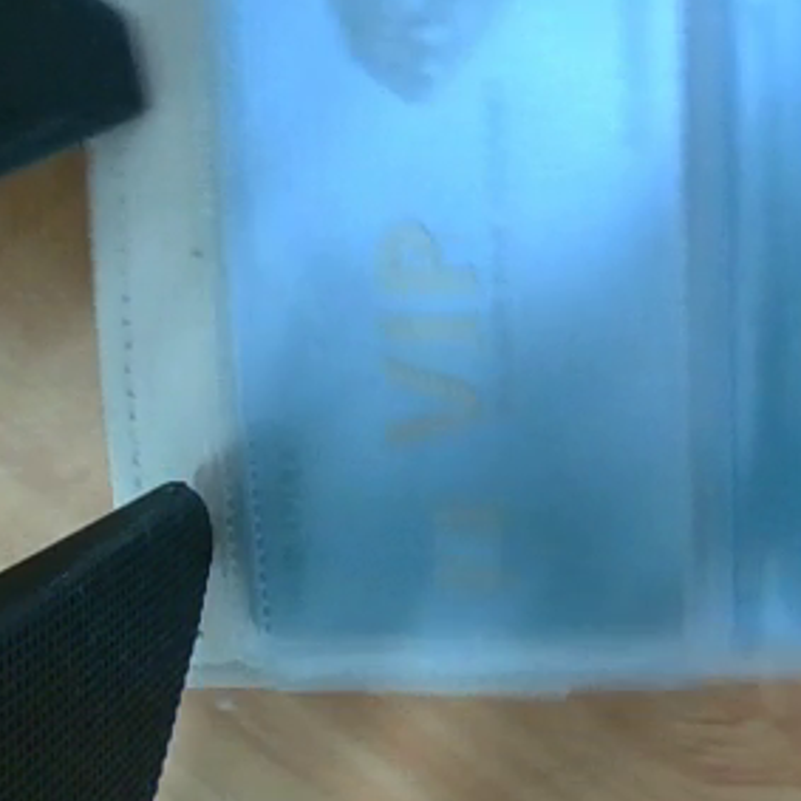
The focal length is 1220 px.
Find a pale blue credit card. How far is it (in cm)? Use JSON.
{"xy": [442, 12], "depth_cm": 14.6}
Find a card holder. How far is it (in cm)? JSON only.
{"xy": [700, 182], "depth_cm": 15.0}
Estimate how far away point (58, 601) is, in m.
0.106
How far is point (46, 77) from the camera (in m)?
0.132
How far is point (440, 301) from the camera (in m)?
0.150
